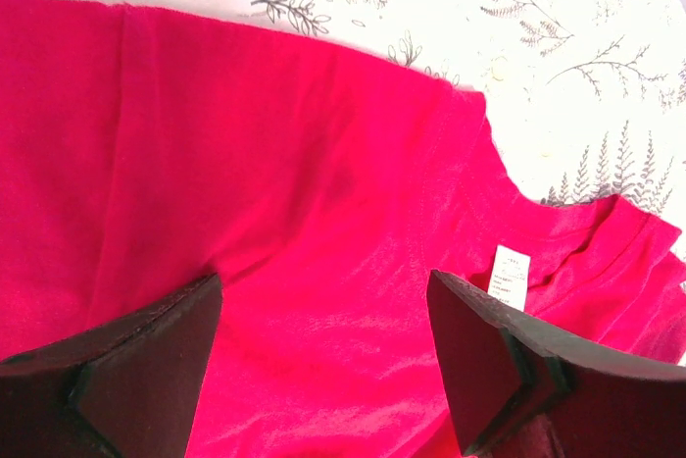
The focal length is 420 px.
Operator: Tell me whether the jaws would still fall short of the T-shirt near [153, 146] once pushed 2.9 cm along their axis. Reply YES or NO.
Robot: NO
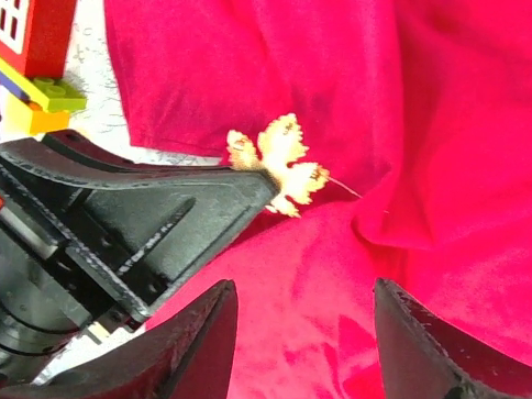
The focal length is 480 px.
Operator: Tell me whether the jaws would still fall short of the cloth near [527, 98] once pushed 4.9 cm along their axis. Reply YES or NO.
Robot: YES
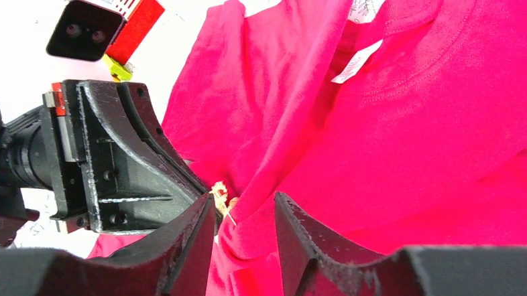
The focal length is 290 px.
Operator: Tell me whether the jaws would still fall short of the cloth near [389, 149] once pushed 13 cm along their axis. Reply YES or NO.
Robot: NO
